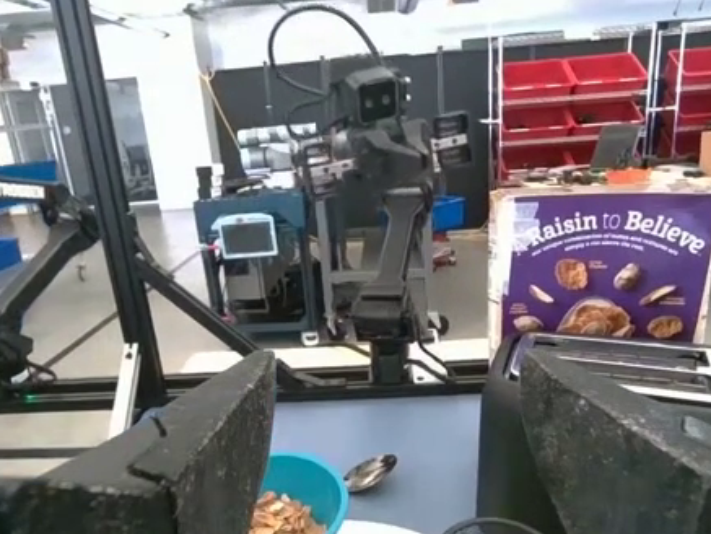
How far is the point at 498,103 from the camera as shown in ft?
14.155

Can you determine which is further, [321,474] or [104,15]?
[104,15]

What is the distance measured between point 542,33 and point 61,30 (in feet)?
15.124

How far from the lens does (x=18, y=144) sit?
13.613ft

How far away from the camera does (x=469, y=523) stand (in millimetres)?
383

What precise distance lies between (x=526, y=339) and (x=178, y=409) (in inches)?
18.23

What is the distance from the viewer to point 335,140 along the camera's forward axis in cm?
55.8

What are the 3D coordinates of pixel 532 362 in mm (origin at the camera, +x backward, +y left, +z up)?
(-99, -33, -18)

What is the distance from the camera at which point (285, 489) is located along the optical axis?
520 millimetres

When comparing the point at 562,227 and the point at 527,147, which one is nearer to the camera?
the point at 562,227

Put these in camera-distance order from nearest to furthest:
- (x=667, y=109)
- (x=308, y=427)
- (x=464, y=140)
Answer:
(x=464, y=140), (x=308, y=427), (x=667, y=109)

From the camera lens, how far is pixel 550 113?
4.237 meters

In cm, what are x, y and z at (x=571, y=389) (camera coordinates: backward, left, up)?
(-8.4, -3.5, -2.0)

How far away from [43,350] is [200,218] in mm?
1438

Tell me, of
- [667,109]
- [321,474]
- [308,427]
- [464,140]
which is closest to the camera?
[321,474]

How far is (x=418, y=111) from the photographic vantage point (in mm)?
4733

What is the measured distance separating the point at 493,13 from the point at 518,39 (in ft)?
1.196

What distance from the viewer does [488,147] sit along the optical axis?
14.377 feet

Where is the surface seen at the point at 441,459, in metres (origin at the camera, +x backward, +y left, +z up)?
(-0.614, -0.101, -0.226)

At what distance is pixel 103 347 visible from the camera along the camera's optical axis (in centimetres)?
331.2

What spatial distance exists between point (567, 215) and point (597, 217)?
0.094 ft
